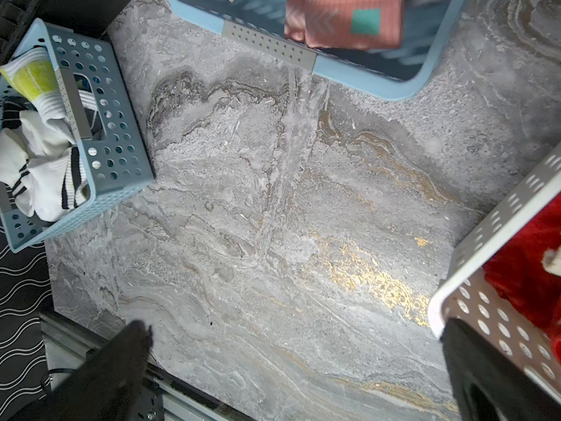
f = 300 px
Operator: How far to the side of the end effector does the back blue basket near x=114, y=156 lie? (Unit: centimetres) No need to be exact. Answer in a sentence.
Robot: The lateral move that lines the hand up with the back blue basket near x=114, y=156 is 23 cm left.
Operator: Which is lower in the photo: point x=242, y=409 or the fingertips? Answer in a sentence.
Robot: In the photo, point x=242, y=409 appears lower than the fingertips.
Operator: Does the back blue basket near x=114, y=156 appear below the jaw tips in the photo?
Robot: No.
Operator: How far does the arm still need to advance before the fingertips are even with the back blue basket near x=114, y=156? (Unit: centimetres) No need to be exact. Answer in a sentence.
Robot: Looking down the gripper's axis, the fingertips are behind the back blue basket near x=114, y=156 by 27 cm.
